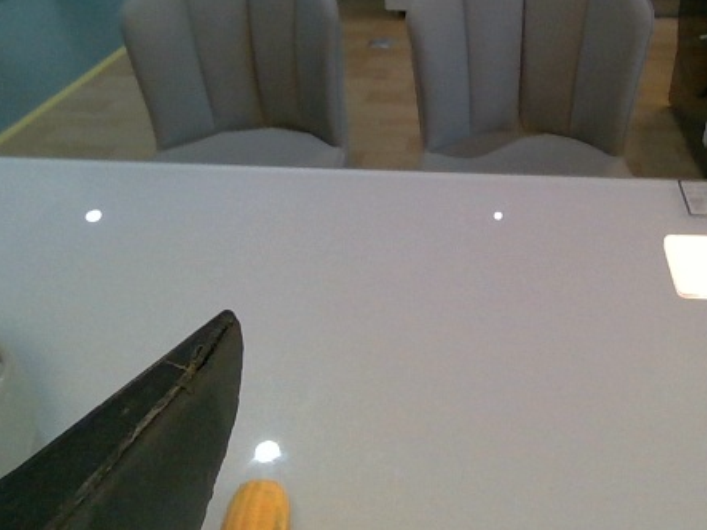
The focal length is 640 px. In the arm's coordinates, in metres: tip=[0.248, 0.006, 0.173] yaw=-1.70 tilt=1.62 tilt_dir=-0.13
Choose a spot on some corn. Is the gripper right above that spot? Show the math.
Corn: at (254, 529)
Spot straight below the gripper: below the image
Offset right in the image ≈ -0.134 m
Offset up in the image ≈ 0.165 m
Image right, in the arm's axes = (cos(yaw), sin(yaw)) = (cos(-1.70), sin(-1.70)) = (-0.129, -0.992)
Image up, in the arm's axes = (-sin(yaw), cos(yaw)) = (0.992, -0.129)
Move = offset right × image right + offset up × image up = -0.134 × (-0.129, -0.992) + 0.165 × (0.992, -0.129) = (0.181, 0.112) m
Goal = tip + move = (0.248, 0.006) + (0.181, 0.112) = (0.429, 0.118) m
Length of the move = √(0.181² + 0.112²) = 0.213 m
Lined up (within 0.02 m)? 0.213 ≥ 0.02, so no
